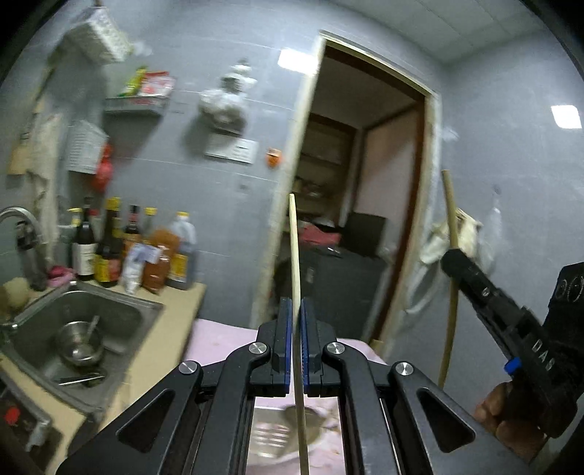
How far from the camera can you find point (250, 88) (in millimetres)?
679

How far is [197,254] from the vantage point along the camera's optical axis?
0.752m

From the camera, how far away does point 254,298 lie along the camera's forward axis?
841 millimetres

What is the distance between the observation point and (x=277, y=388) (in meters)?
0.066

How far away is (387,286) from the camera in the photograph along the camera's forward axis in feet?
3.716

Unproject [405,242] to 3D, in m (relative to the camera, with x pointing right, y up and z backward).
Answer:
(0.583, 0.020, -1.058)

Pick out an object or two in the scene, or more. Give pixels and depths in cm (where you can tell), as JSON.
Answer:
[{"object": "steel sink", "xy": [33, 329]}, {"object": "bowl", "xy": [79, 344]}, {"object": "thin pale wooden utensil handle", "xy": [294, 249]}, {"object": "tap", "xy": [28, 215]}, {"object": "counter", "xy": [172, 322], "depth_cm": 47.2}, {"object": "open doorway", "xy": [365, 183], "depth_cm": 184.7}]

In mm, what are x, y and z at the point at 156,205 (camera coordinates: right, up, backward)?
(-485, 147, -682)

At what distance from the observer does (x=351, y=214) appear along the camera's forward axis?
174.9 cm

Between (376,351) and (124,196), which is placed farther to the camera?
(376,351)

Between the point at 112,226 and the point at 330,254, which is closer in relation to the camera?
the point at 112,226

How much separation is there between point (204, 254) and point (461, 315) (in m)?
1.099

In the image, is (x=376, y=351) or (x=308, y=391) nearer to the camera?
(x=308, y=391)

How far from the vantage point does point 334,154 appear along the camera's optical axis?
6.880ft

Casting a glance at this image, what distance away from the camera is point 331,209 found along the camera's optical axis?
2.171 meters

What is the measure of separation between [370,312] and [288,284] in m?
0.643

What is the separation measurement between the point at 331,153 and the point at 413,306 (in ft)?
5.448

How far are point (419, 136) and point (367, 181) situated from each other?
32.69 inches
